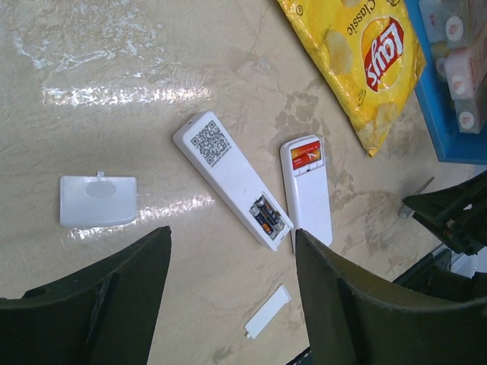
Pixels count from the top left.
- Suppose someone mistakenly exchanged the positions of the QR-labelled bar and the batteries. Would the batteries end up on the left or right of the QR-labelled bar from this camera's view?
- Left
- Were this image turned on its side clockwise, would the remote control be shown above or below the QR-labelled bar?
- Below
- If rows were numbered upward starting from the bottom edge, which of the batteries or the strip would be in a higher-numbered row?
- The batteries
